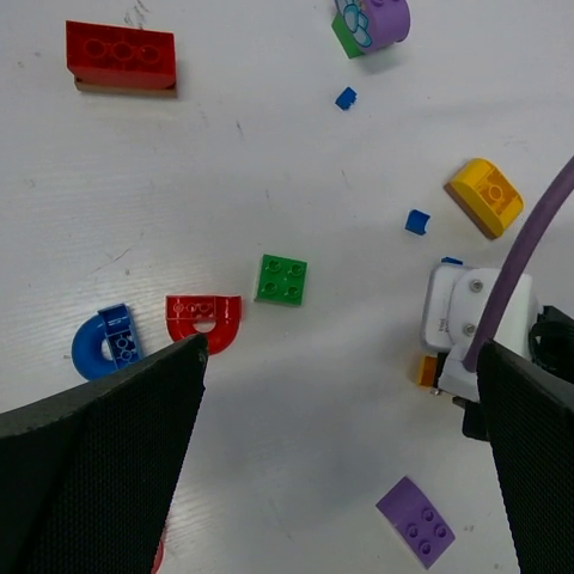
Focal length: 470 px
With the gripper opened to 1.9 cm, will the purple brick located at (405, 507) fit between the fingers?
No.
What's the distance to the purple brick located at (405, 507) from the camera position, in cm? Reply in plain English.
Seen from the camera, the purple brick located at (405, 507) lies at a depth of 34.0 cm.
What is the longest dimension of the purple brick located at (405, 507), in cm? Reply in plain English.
The maximum extent of the purple brick located at (405, 507) is roughly 5.9 cm.
